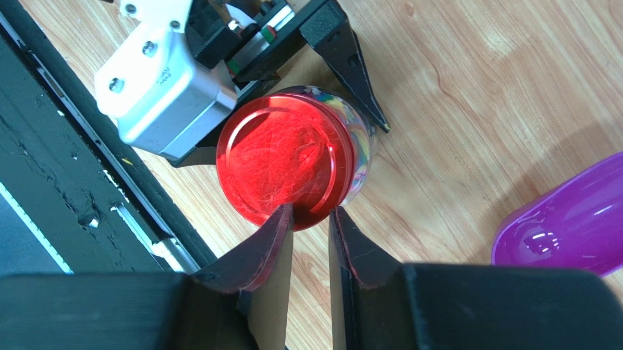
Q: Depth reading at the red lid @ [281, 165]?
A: About 14.6 centimetres
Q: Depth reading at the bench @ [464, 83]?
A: About 24.3 centimetres
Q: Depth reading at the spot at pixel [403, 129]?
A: About 25.9 centimetres
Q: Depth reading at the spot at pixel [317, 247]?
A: About 29.7 centimetres
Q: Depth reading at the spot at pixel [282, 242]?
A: About 10.4 centimetres
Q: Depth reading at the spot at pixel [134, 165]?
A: About 33.7 centimetres
